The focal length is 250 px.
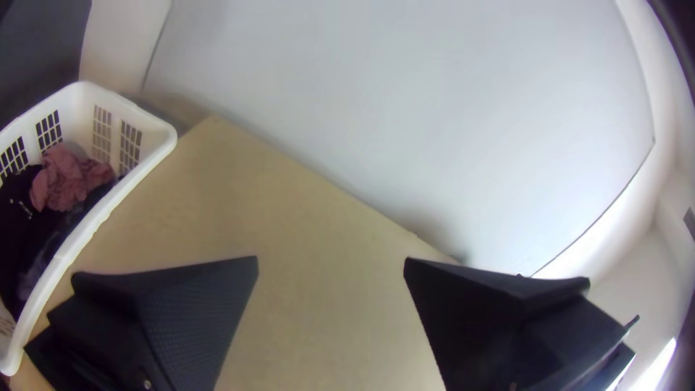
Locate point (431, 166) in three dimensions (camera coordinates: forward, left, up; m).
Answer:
(0.690, -0.301, 0.098)

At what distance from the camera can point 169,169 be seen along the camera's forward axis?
0.371 metres

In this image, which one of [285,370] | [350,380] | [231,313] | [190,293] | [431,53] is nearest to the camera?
[190,293]

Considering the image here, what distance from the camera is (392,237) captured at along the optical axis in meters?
0.626

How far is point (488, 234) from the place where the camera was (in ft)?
2.668

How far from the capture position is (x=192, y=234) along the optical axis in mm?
328

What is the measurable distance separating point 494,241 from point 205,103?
114.6 centimetres

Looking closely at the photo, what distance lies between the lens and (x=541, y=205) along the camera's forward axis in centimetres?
69.3

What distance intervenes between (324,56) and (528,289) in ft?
2.065

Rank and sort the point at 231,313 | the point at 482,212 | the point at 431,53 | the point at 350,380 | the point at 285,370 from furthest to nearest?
1. the point at 482,212
2. the point at 431,53
3. the point at 350,380
4. the point at 285,370
5. the point at 231,313

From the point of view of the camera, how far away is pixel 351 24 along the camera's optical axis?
1.595 feet

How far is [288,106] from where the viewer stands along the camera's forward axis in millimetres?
639

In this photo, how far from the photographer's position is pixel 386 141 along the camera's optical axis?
0.665m

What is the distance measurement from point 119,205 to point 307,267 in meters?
0.326

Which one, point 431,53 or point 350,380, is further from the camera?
point 431,53

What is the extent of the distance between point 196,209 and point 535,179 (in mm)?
964

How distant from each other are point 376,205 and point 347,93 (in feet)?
1.217

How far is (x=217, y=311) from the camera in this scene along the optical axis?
70 mm

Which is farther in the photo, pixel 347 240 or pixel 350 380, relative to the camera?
pixel 347 240

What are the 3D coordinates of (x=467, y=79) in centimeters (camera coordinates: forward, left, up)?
(51.6, -35.2, 31.0)

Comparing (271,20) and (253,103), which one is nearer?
(271,20)

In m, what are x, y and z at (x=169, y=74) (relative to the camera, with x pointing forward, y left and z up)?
(0.601, 0.514, 0.403)

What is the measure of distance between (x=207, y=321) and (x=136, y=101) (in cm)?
99.4
